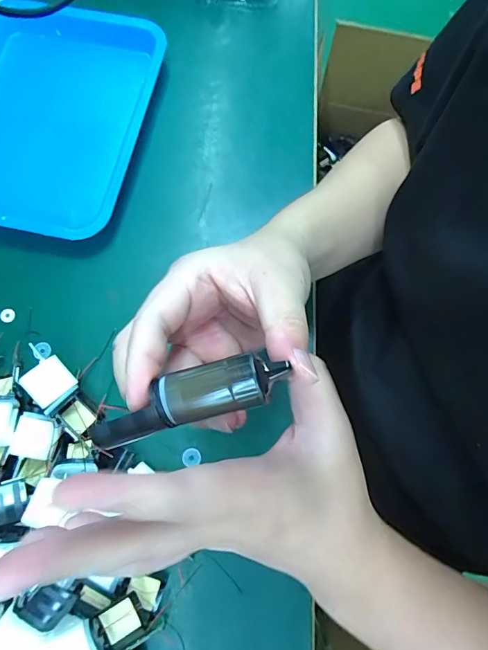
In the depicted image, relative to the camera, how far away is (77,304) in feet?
1.383

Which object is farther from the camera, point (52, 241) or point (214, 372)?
point (52, 241)

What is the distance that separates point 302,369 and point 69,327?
0.305m

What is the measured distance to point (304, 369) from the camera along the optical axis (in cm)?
19.1

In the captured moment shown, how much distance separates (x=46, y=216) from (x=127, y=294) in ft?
0.384

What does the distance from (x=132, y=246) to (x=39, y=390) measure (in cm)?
16.8

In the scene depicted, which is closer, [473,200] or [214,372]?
[214,372]

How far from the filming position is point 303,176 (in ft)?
1.578

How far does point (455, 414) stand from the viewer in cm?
29.7

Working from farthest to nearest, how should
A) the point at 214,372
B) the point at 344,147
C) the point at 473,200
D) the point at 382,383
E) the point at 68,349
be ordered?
the point at 344,147, the point at 68,349, the point at 382,383, the point at 473,200, the point at 214,372

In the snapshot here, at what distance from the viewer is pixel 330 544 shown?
20.9cm

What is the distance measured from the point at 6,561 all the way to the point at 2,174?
1.457 ft

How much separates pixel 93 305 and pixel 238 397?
0.944 feet

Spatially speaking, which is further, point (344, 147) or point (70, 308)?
point (344, 147)

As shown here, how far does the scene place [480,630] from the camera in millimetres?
221

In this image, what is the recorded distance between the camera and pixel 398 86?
381 mm

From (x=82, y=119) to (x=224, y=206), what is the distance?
0.220 metres

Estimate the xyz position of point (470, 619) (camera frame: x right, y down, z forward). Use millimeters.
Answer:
(117, 153, 224)

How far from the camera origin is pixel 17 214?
16.60 inches

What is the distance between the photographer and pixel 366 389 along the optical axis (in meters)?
0.373

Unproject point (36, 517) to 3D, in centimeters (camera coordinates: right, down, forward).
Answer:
(-16.3, 15.0, 32.2)

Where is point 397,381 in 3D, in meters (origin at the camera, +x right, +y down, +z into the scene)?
(0.124, 0.045, 0.345)

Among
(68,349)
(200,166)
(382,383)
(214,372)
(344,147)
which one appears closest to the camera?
(214,372)
